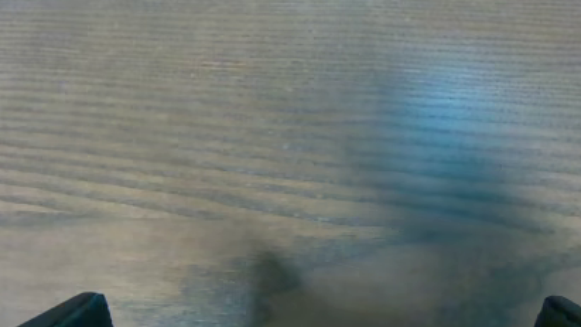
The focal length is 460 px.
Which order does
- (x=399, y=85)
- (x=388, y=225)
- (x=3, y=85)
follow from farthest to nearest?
(x=3, y=85) → (x=399, y=85) → (x=388, y=225)

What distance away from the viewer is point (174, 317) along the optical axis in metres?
0.180

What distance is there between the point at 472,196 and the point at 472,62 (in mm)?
68

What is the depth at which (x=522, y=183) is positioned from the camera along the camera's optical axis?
0.183 m

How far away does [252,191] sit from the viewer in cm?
19.9

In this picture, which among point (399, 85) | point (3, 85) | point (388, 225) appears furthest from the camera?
point (3, 85)

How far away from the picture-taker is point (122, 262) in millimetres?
193

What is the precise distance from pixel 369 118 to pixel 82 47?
6.23 inches

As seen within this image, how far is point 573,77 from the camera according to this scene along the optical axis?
0.202m

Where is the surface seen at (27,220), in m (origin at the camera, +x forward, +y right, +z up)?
(0.208, -0.115, -0.025)

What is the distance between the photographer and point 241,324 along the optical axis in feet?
0.577

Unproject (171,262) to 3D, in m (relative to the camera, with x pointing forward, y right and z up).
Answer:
(0.190, -0.048, -0.040)

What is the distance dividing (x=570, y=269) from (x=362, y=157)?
0.091 m

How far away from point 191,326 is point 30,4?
21.0cm

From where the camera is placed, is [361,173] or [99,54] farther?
[99,54]

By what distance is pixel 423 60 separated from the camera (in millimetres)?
217

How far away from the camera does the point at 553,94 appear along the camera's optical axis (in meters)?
0.199

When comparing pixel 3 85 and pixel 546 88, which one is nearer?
pixel 546 88

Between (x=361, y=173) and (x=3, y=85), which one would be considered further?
(x=3, y=85)

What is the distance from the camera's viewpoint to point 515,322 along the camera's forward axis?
6.37 inches

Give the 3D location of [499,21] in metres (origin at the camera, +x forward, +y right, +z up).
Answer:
(0.221, 0.104, 0.070)

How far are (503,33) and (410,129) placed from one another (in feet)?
0.239

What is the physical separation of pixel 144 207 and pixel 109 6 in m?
0.128
